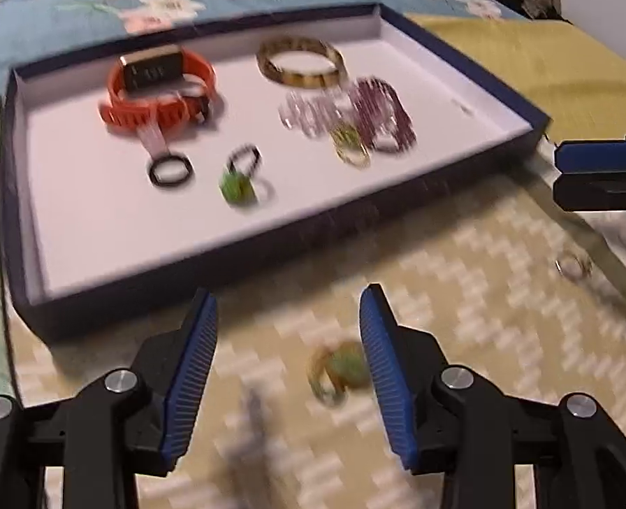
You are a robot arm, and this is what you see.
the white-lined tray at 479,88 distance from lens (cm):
28
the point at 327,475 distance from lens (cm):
13
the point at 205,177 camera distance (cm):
21
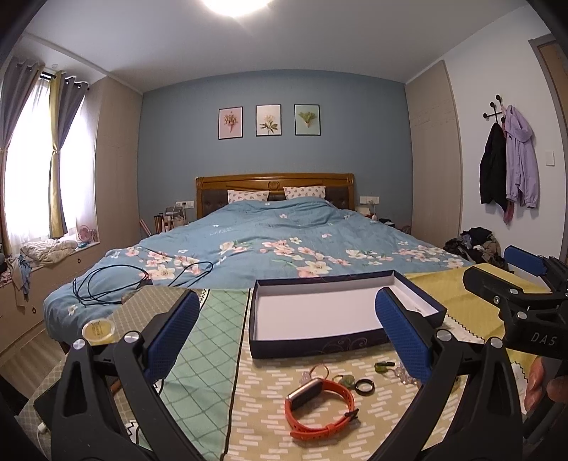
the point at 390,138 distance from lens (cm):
238
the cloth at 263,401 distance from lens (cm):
17
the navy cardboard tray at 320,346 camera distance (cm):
24
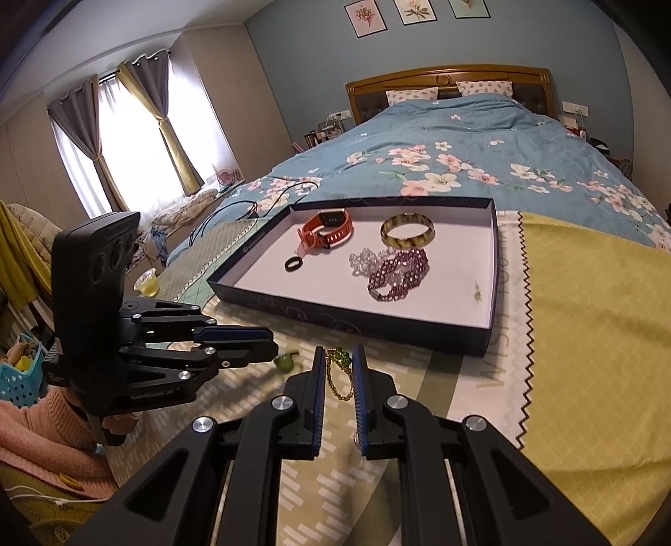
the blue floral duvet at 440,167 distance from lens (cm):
57
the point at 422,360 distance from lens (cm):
17
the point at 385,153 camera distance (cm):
71
